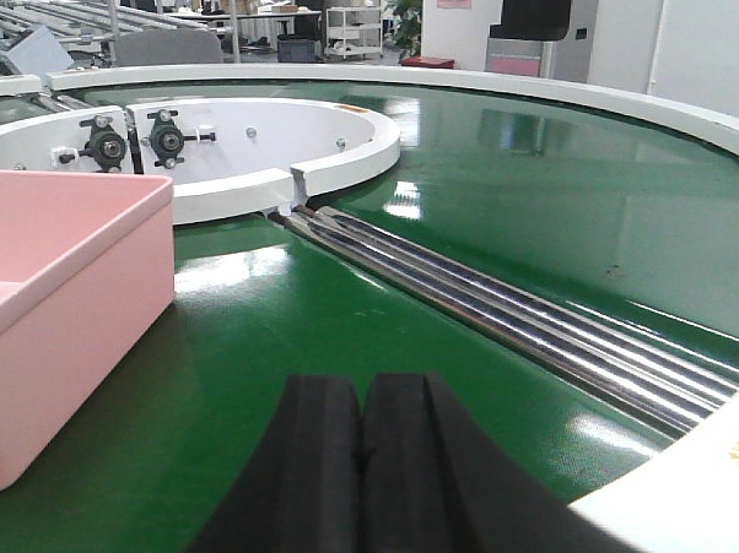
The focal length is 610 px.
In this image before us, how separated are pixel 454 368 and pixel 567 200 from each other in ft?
1.267

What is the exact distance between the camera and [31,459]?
0.329 meters

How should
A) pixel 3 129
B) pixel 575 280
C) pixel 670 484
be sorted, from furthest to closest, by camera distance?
pixel 3 129, pixel 575 280, pixel 670 484

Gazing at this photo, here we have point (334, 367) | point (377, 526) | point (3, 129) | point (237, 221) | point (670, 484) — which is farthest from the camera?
point (3, 129)

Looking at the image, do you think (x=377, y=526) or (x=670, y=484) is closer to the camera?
(x=377, y=526)

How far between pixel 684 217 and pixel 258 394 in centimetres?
51.5

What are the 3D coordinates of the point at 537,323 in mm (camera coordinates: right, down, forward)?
(127, 35, 467)

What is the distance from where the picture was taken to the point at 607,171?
0.831 meters

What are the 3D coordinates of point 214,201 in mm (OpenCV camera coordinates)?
(-163, -79, 634)

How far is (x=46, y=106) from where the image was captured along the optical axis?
4.128 ft

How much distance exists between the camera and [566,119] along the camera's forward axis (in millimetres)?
1135

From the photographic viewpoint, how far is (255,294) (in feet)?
1.671

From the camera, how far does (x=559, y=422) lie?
1.201 feet

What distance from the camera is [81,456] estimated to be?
0.341 metres

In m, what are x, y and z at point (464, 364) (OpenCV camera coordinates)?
(0.064, 0.060, 0.418)

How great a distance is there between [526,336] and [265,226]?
0.317 m

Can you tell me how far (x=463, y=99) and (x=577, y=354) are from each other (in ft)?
3.303

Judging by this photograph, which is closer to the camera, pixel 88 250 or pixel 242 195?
pixel 88 250

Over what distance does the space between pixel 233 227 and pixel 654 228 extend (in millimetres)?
440

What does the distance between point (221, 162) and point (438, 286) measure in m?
0.740

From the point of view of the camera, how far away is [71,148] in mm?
974

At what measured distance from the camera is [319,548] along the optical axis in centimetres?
7.2

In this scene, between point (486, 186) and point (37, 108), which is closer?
point (486, 186)
